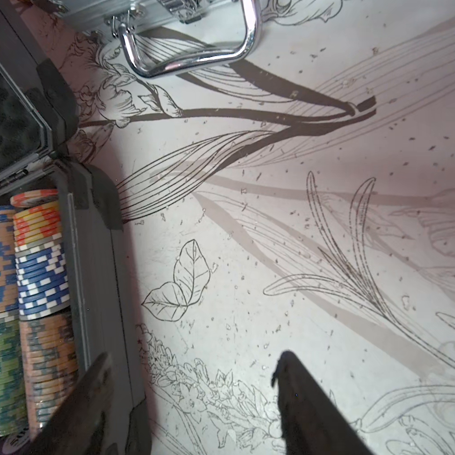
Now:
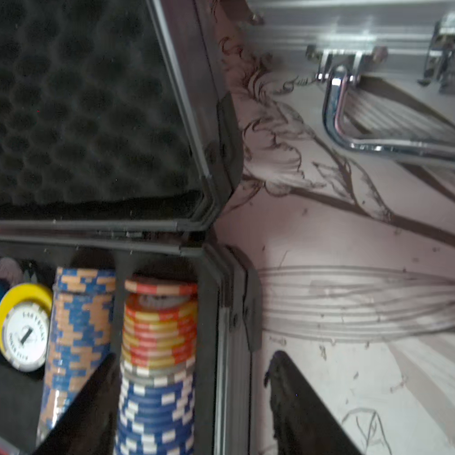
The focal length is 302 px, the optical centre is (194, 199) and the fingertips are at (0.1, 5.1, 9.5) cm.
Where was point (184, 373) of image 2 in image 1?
[52, 243]
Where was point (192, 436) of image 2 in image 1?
[66, 282]
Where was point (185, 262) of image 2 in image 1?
[48, 177]
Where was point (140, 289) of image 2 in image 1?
[15, 199]
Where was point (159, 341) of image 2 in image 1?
[30, 226]
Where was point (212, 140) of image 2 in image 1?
[33, 88]
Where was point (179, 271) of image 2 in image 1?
[46, 186]
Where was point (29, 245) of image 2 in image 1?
out of view
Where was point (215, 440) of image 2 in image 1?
[75, 276]
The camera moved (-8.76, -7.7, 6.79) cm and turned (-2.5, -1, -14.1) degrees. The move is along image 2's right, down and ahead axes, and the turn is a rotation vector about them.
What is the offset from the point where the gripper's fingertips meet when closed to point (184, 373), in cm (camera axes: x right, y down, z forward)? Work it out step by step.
In image 1: (52, 243)
Lens distortion: small
With the camera's turn undone = (52, 243) rotated by (2.5, 1, 14.1) degrees = (54, 195)
Disparity in y = 195 - 373 = -178 px
Pixels from centre = 195 - 199 = -4 px
Depth = (focal length · move down - pixels from centre · move ahead) / disparity = (302 · (-7.7) - (-4) · 6.79) / (-178) = (-2325.4 - (-27.16)) / (-178) = -2298.24 / (-178) = 12.9 cm
Right of the camera ≈ -0.4 cm
Down from the camera ≈ 6.9 cm
Offset = (right, down, depth) - fingertips = (-0.4, 6.9, 12.9) - (0.1, 5.1, 9.5) = (-0.5, 1.8, 3.4) cm
If I closed now, would that point be between the fingertips? no
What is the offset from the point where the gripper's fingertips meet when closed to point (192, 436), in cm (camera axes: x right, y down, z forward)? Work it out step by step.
In image 1: (66, 282)
Lens distortion: small
With the camera's turn undone = (66, 282) rotated by (2.5, 1, 14.1) degrees = (59, 235)
Disparity in y = 235 - 436 = -201 px
Pixels from centre = 235 - 199 = 36 px
Depth = (focal length · move down - pixels from centre · move ahead) / disparity = (302 · (-7.7) - 36 · 6.79) / (-201) = (-2325.4 - 244.44) / (-201) = -2569.84 / (-201) = 12.8 cm
Right of the camera ≈ 0.0 cm
Down from the camera ≈ 9.4 cm
Offset = (right, down, depth) - fingertips = (0.0, 9.4, 12.8) - (0.1, 5.1, 9.5) = (-0.1, 4.3, 3.3) cm
If I closed now, would that point be between the fingertips? no
